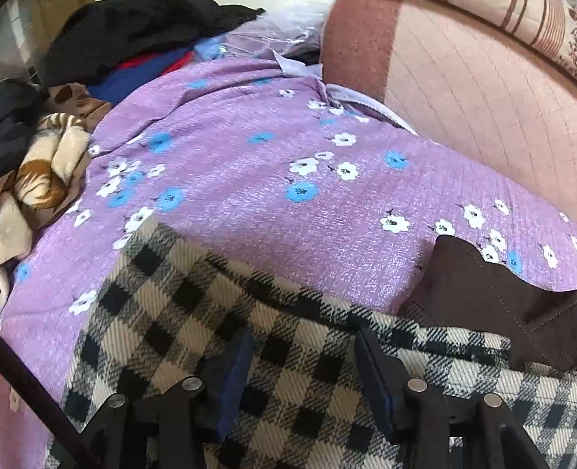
(1) Along the viewing direction, how far away is the spot at (374, 222)? Round it.
Solution: Approximately 18 centimetres.
(2) Please tell me the depth of the spot at (424, 325) as seen from the camera. Round it.
Solution: Around 11 centimetres.
(3) What's the z-distance of the spot at (198, 196) from the camera? Round it.
Solution: 20 centimetres from the camera.
(4) From where this photo was taken, how far away is the spot at (177, 102)? Round it.
Solution: The spot at (177, 102) sits about 25 centimetres away.
(5) What is the distance between the spot at (118, 155) and the spot at (90, 265), measured point to point? Round it.
Solution: Straight line: 13 centimetres.
(6) Depth to the spot at (285, 283), please. Round it.
Solution: Its depth is about 13 centimetres.
